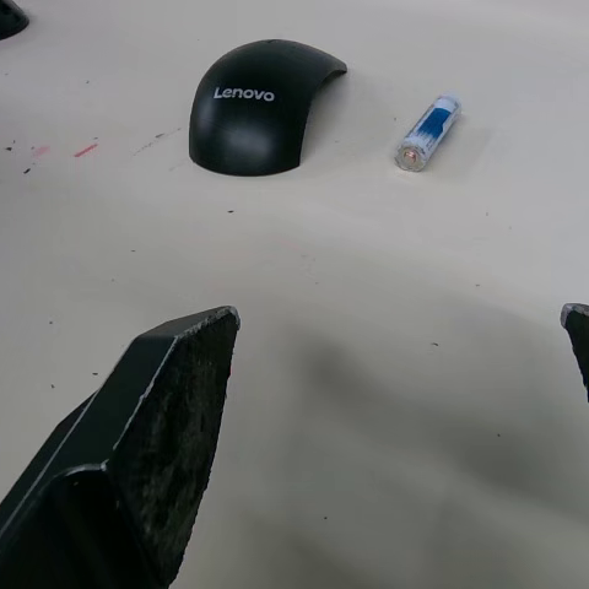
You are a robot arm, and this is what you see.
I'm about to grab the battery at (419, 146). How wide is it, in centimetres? Close to 1.2 cm.
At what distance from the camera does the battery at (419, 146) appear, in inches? 7.5 in, roughly.
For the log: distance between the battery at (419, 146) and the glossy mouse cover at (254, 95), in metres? I'd say 0.068 m.
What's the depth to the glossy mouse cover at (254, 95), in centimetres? Maybe 19.1 cm.
